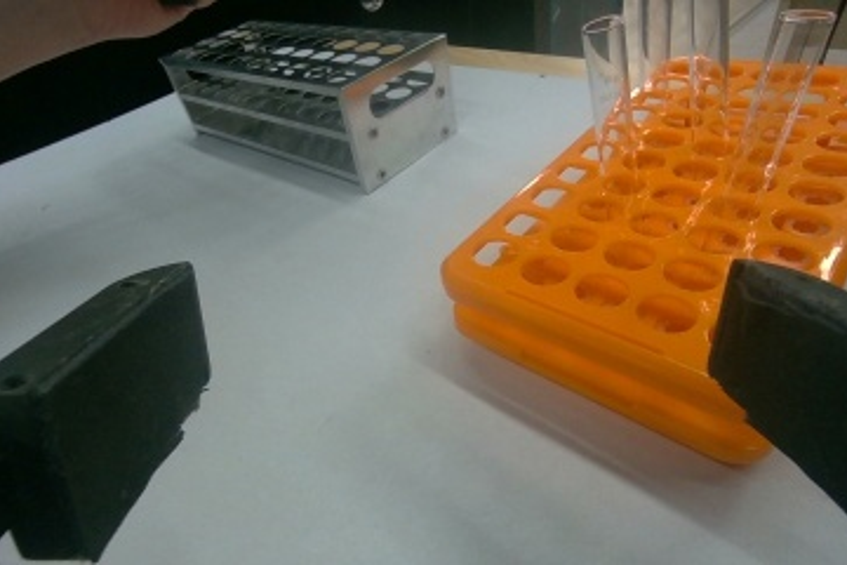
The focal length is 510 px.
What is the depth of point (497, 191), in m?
0.329
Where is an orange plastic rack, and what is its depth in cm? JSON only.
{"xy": [584, 276], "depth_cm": 18.5}
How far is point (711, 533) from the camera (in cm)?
15.9
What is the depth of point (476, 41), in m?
1.466
